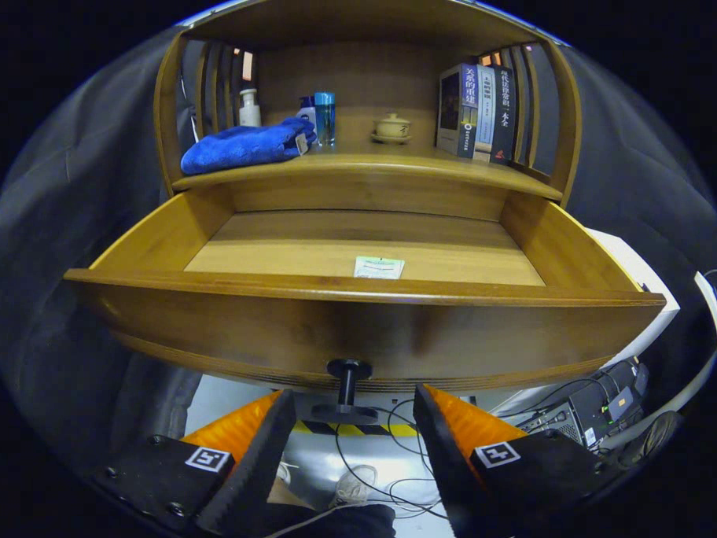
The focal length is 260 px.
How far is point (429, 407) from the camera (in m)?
0.113
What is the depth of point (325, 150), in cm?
35.6
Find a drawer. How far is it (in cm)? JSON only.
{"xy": [363, 295], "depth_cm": 11.0}
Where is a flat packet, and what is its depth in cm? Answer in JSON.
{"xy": [379, 267], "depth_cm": 28.5}
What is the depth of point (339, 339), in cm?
13.7
